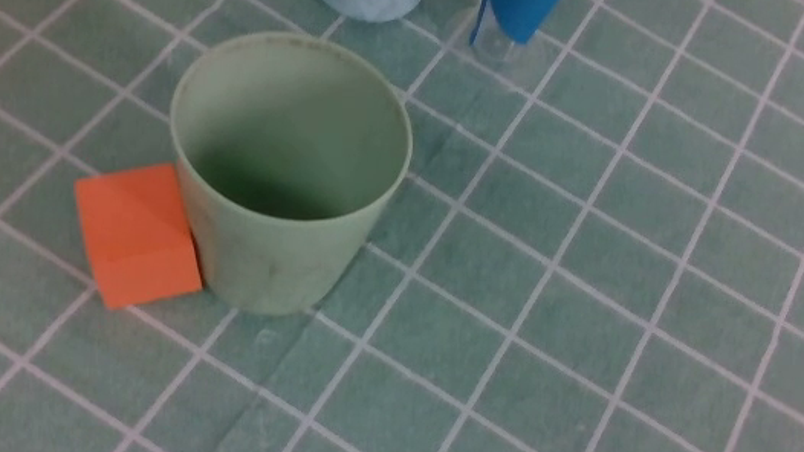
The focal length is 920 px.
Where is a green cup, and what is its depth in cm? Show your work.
Position in the image: (291, 127)
Endpoints: (264, 35), (328, 291)
Span in pixels = sqrt((328 - 264)^2 + (291 - 35)^2) = 264 px
True span ≈ 9.7 cm
Distance = focal length * true span / span in pixels = 920 * 9.7 / 264 = 33.8 cm
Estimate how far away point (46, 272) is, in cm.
35.5
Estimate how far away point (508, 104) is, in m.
0.444
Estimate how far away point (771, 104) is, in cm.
48.3
